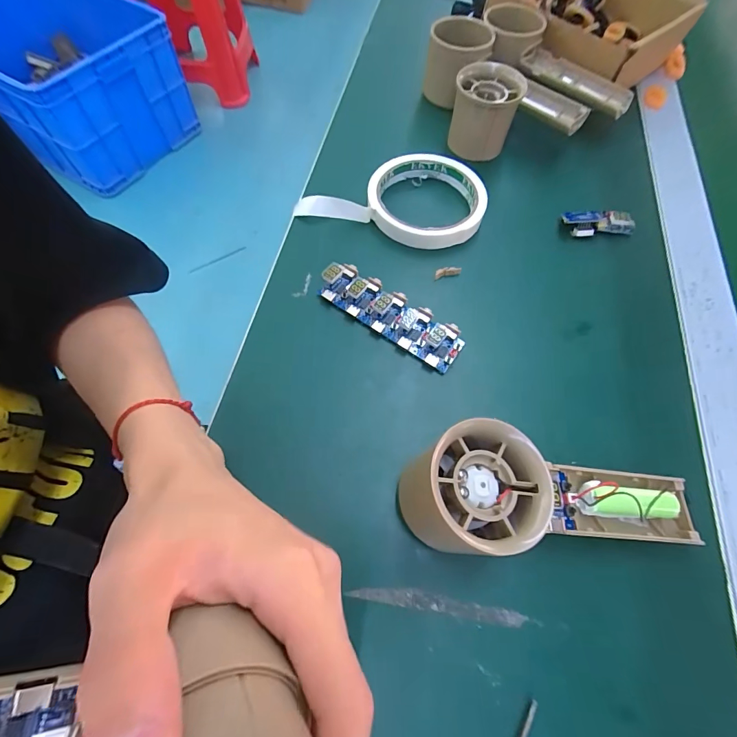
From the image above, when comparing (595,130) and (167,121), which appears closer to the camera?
(595,130)

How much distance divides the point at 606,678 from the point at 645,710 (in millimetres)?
20

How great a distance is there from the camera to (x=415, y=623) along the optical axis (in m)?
0.195

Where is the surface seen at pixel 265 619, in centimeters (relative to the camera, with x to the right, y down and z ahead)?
(-3.5, 8.4, 12.8)

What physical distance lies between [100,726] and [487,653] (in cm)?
17.0

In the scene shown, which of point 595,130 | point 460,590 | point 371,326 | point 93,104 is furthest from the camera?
point 93,104

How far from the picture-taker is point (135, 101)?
3.656 feet

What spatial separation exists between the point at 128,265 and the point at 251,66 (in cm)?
168.6

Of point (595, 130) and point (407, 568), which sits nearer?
point (407, 568)

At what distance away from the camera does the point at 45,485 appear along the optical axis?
30.0 centimetres

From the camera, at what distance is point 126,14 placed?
1066 millimetres

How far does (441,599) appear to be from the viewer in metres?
0.199

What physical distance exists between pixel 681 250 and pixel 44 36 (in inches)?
73.60

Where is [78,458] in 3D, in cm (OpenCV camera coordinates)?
(-24.5, 7.6, 32.3)

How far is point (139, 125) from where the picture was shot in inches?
45.09

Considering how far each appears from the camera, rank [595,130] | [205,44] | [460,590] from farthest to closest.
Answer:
[205,44] → [595,130] → [460,590]

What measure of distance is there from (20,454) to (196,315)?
106.9 cm

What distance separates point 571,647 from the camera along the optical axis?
0.193m

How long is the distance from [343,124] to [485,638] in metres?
0.915

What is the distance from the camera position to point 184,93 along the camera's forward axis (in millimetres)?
1201

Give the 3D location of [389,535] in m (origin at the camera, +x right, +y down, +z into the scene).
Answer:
(0.012, 0.094, 0.216)

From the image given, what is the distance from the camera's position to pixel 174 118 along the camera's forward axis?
3.980 ft
